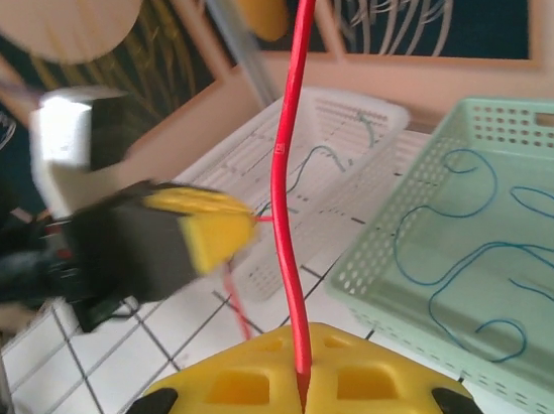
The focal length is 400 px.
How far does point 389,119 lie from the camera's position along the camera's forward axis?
1.751 ft

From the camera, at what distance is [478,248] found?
441 millimetres

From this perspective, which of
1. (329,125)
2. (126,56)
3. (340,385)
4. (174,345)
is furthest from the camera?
(126,56)

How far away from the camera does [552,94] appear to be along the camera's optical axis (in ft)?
1.56

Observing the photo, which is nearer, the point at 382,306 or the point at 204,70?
the point at 382,306

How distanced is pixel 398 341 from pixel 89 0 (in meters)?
0.72

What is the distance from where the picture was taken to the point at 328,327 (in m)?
0.09

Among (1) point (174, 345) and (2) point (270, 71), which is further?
(2) point (270, 71)

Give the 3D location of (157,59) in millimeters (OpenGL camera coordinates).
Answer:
(-234, 290, -786)

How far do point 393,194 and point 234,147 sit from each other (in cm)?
30.6

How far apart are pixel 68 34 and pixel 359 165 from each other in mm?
554

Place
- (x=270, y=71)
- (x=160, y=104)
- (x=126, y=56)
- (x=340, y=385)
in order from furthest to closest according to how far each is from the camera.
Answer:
(x=270, y=71), (x=160, y=104), (x=126, y=56), (x=340, y=385)

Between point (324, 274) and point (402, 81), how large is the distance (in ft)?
1.15

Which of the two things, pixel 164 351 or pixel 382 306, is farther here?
pixel 164 351

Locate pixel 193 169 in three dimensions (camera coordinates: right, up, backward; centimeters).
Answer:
(-13.3, 6.0, -64.1)

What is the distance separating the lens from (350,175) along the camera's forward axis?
47.4 centimetres

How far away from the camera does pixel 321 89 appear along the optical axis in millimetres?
650

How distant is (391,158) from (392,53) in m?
0.20

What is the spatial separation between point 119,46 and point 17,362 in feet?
1.84

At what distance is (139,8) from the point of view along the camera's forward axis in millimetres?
738

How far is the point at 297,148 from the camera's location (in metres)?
0.72

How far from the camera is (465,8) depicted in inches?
18.95

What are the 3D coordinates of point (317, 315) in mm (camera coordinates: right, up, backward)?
(49, -130, -478)
